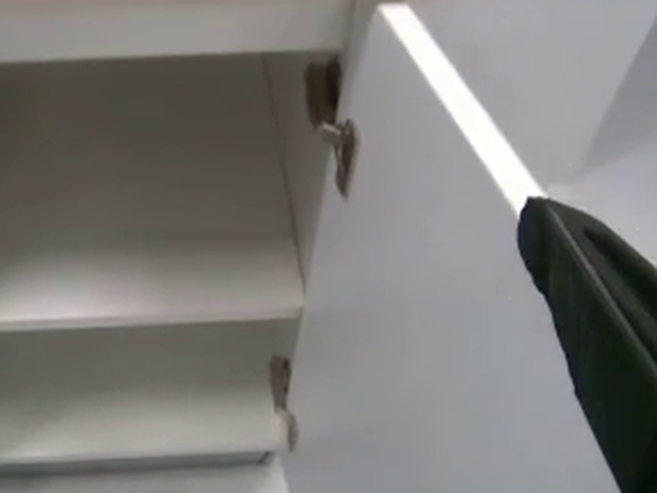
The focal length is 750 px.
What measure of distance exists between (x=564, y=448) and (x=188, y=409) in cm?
64.3

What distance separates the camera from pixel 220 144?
2.727ft

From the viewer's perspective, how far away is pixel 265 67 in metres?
0.896

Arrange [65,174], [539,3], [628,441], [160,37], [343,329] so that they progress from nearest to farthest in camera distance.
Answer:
1. [628,441]
2. [160,37]
3. [343,329]
4. [65,174]
5. [539,3]

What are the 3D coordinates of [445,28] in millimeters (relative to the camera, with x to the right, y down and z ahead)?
(178, -345, 1223)

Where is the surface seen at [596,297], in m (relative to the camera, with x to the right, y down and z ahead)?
(0.036, 0.007, 0.110)

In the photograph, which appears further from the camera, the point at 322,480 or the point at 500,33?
the point at 500,33

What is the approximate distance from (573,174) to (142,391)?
95.8 cm

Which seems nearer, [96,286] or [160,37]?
[160,37]

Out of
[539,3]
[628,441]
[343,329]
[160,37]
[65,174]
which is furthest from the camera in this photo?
[539,3]

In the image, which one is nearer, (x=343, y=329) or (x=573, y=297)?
(x=573, y=297)

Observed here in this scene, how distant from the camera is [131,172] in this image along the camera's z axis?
790mm

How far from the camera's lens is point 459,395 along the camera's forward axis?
0.454m

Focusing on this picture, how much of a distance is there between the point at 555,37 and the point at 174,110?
718 mm

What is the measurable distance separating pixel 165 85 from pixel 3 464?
1.656 ft

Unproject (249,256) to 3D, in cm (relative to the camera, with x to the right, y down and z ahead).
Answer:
(-8.1, 1.0, 74.7)

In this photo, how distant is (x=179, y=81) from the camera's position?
878mm

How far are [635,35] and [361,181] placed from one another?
0.973 m

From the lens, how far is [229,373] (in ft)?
3.174

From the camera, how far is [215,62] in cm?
90.3

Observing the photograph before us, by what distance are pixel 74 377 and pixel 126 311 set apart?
0.300 meters

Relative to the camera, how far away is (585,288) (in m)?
0.113

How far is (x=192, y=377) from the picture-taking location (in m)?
0.958
